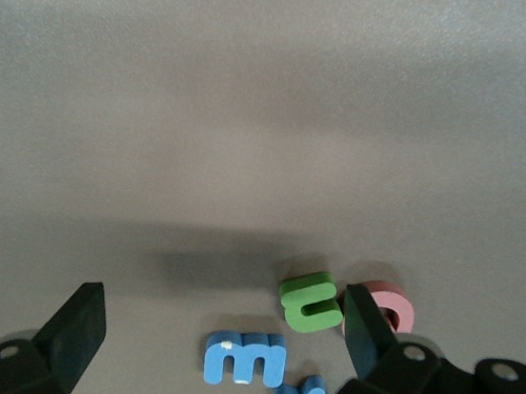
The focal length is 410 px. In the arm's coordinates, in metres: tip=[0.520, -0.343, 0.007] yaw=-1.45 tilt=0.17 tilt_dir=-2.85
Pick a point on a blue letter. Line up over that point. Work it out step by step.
Blue letter: at (245, 348)
Where the gripper would land: (226, 285)
Gap right in the picture ~ 0.008 m
Gap up in the picture ~ -0.028 m
Picture right, in the arm's axes = (cos(yaw), sin(yaw)) = (cos(-1.45), sin(-1.45)) = (0.121, -0.993)
Picture up, in the arm's axes = (-sin(yaw), cos(yaw)) = (0.993, 0.121)
Move = gap right * picture right + gap up * picture up = 0.008 * (0.121, -0.993) + (-0.028) * (0.993, 0.121) = (-0.027, -0.011) m
New position = tip + move = (0.520, -0.343) + (-0.027, -0.011) = (0.493, -0.354) m
Distance to move = sqrt((-0.027)**2 + (-0.011)**2) = 0.029 m
Lined up to begin with (within 0.02 m)? 0.029 >= 0.02, so no
